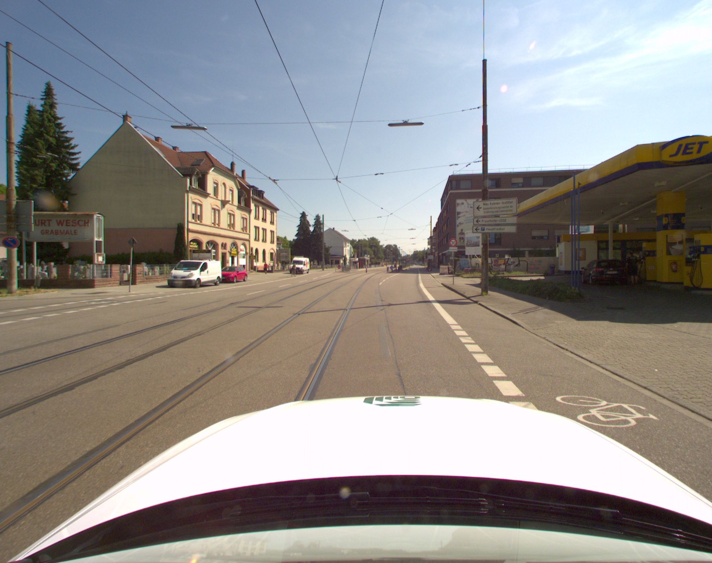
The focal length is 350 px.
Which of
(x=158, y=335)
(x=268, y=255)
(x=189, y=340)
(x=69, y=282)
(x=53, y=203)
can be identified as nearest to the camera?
(x=189, y=340)

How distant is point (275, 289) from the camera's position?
21.4 metres

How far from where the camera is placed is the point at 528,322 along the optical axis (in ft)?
29.0

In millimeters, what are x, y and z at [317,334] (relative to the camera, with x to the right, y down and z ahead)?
(-794, 1114, 7709)

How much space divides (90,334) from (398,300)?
389 inches

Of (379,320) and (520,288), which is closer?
(379,320)

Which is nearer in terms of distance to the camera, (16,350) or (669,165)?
(16,350)

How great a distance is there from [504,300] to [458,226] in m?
50.3

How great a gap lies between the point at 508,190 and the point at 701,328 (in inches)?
2259

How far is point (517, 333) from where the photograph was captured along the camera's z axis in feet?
24.9

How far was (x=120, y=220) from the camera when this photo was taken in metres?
38.0

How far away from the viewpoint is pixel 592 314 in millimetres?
9445

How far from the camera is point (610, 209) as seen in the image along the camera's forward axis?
21377 millimetres

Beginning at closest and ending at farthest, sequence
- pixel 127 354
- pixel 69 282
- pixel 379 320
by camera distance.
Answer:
pixel 127 354, pixel 379 320, pixel 69 282

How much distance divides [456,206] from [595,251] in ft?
114

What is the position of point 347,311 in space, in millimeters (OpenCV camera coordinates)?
(-225, 940, 11207)

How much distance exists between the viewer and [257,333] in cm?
806

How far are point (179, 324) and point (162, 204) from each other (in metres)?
33.1

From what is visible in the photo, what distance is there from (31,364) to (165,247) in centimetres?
3506

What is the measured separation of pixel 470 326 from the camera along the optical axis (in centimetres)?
836

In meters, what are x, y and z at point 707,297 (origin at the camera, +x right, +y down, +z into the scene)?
(12.56, 0.60, 11.32)

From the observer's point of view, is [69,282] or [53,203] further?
[53,203]

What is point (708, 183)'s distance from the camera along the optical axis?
13.9 meters
